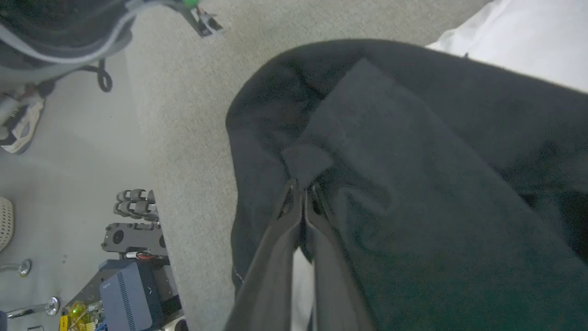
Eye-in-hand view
1. Depth to pixel (267, 107), please. No need to be exact. Reply in plain English.
Depth: 7 in.
